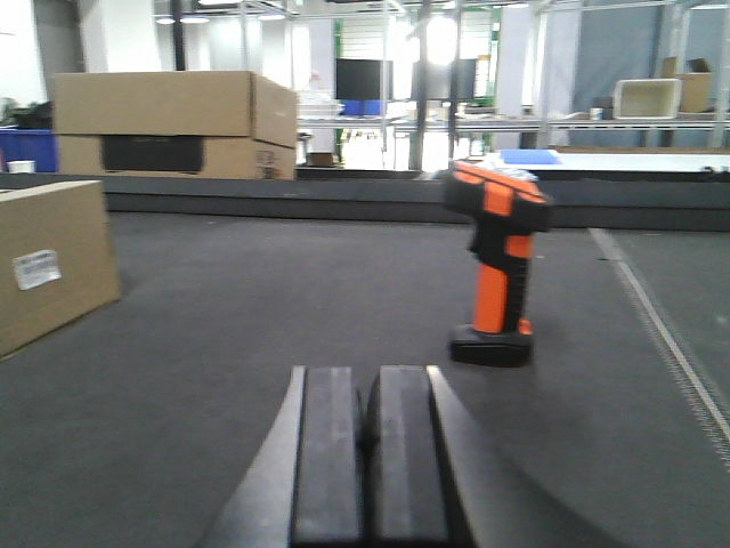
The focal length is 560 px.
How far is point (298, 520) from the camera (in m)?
0.078
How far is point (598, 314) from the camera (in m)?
0.628
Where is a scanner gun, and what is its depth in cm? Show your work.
Location: (496, 268)
Opposite edges: (474, 363), (502, 168)
Apparent span = √((502 - 474)² + (363 - 168)²) = 197 px
Real span ≈ 17.3 cm
Distance = focal length × real span / apparent span = 560 × 17.3 / 197 = 49.2 cm
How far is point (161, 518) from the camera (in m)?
0.338
